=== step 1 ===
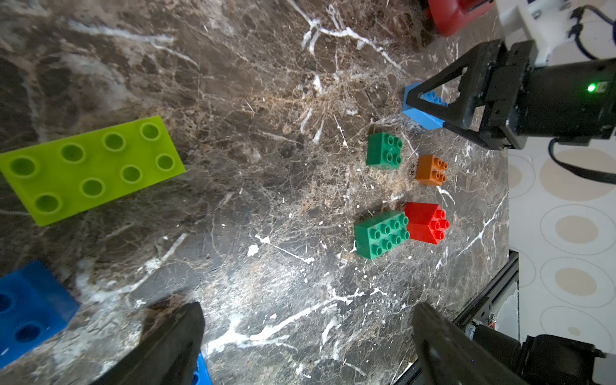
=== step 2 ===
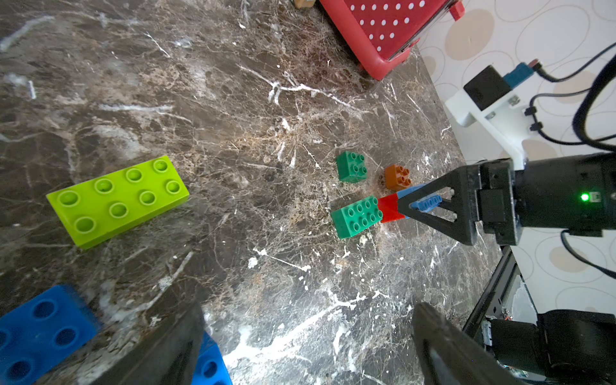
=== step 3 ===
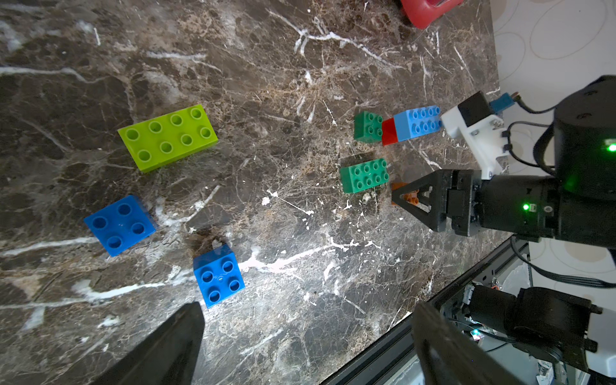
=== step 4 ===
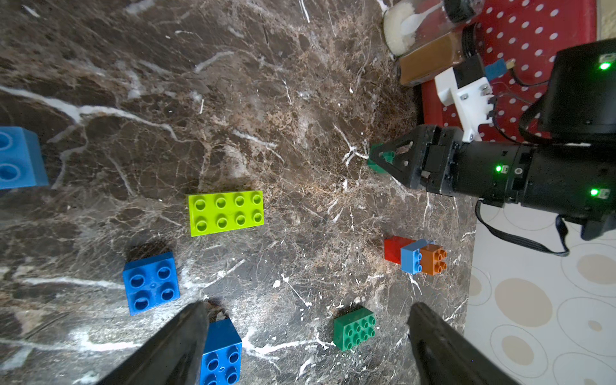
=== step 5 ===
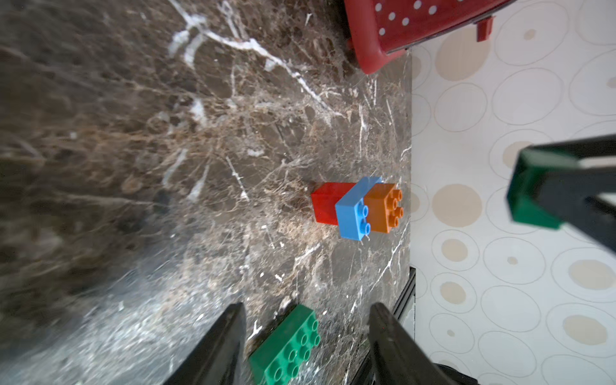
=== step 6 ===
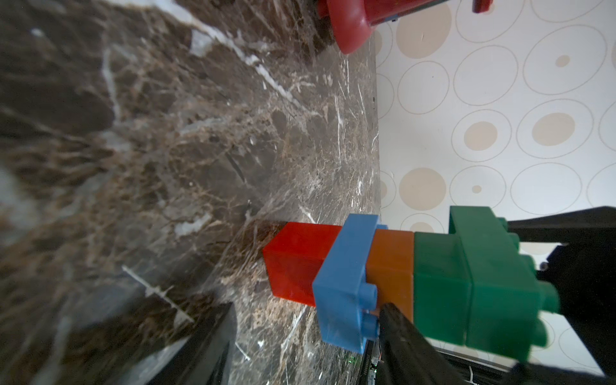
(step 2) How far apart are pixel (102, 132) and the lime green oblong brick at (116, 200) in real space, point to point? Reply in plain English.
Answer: The straight-line distance between pixel (102, 132) and the lime green oblong brick at (116, 200) is 0.058 metres.
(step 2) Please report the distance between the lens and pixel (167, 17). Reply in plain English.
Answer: Looking through the camera, pixel (167, 17) is about 0.207 metres away.
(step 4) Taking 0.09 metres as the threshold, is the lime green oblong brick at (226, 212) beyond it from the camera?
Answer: yes
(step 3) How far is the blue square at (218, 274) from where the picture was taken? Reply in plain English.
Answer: Along the camera's viewing axis, the blue square at (218, 274) is 0.174 metres out.
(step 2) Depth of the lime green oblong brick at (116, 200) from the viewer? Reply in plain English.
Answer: Seen from the camera, the lime green oblong brick at (116, 200) lies at a depth of 0.133 metres.
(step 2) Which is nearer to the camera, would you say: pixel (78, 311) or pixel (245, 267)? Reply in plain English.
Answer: Between pixel (78, 311) and pixel (245, 267), the lens is nearest to pixel (78, 311).
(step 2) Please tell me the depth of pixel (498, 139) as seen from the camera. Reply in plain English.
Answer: The depth at pixel (498, 139) is 0.201 metres.
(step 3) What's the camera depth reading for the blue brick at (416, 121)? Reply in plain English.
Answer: Along the camera's viewing axis, the blue brick at (416, 121) is 0.266 metres out.
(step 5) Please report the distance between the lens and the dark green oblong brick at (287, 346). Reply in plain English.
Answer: The dark green oblong brick at (287, 346) appears at a camera distance of 0.178 metres.
